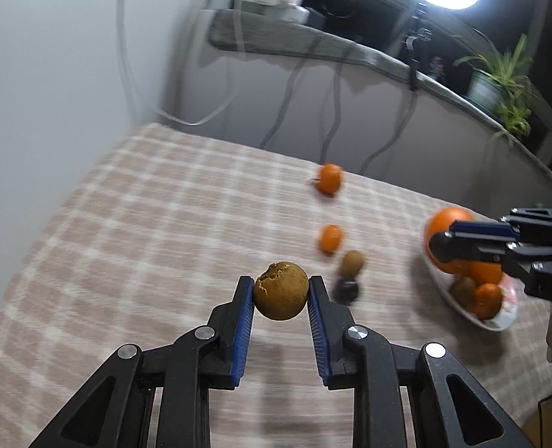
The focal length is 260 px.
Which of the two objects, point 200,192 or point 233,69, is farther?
point 233,69

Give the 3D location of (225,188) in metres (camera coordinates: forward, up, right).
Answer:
(0.280, 0.039, -0.056)

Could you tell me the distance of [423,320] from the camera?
209mm

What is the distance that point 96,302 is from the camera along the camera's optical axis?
0.484 feet

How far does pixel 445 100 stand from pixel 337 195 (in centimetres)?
40.0

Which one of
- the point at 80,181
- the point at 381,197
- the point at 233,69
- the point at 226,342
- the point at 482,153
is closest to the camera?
the point at 226,342

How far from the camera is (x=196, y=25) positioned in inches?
14.48

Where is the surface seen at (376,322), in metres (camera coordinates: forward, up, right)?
(0.199, -0.085, 0.085)

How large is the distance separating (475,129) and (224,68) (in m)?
0.61

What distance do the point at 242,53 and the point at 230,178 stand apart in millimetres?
300

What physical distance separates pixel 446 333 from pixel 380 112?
456 mm

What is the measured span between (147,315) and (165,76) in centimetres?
41.1

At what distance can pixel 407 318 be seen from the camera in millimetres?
208

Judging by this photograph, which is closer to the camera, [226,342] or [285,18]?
[226,342]

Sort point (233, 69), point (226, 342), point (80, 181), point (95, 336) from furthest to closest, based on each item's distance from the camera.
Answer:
1. point (233, 69)
2. point (80, 181)
3. point (95, 336)
4. point (226, 342)

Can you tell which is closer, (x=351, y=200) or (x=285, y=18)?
(x=351, y=200)

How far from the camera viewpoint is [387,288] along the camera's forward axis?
0.764ft

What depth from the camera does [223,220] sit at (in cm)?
24.4

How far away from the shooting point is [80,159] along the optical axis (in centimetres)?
21.8

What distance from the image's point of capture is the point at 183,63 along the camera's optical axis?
0.42m

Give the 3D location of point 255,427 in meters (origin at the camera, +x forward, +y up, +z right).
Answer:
(0.120, -0.123, -0.013)

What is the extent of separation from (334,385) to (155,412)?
0.383ft

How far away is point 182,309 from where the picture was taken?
168mm
